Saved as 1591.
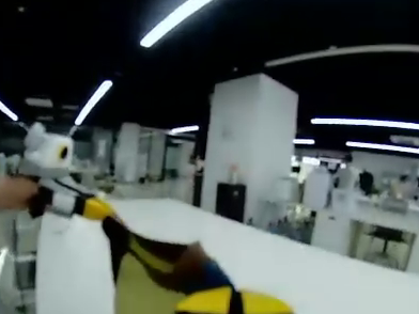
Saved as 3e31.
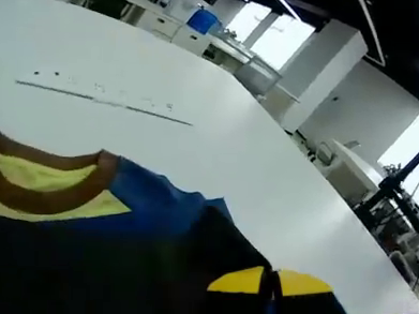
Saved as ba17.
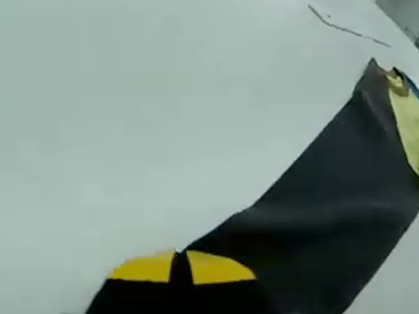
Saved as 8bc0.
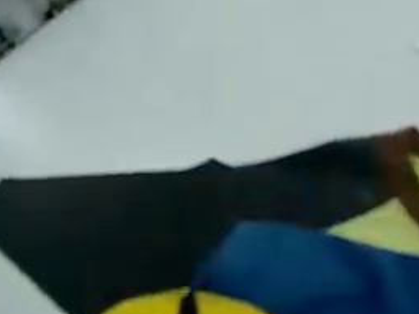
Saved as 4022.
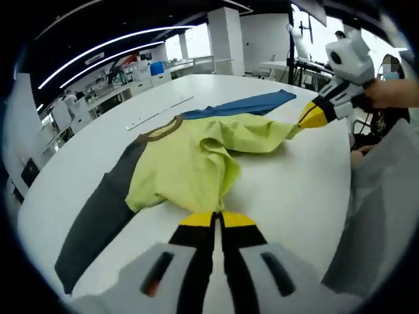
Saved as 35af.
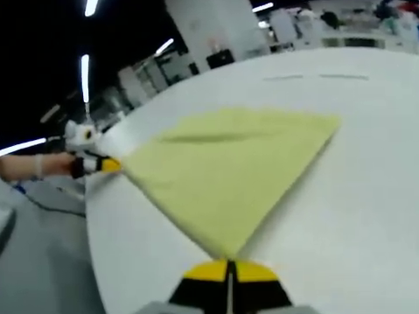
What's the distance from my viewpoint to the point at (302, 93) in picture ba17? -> Around 0.24 meters.
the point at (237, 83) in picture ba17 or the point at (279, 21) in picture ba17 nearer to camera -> The point at (237, 83) in picture ba17.
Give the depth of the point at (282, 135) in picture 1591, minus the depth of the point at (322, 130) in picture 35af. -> 3.05 meters.
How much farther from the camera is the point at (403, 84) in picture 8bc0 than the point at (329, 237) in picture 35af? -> 0.14 meters.
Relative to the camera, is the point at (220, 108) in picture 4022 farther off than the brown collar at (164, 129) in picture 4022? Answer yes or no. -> Yes.
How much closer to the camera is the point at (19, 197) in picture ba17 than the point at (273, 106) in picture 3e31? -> 3.53 meters.
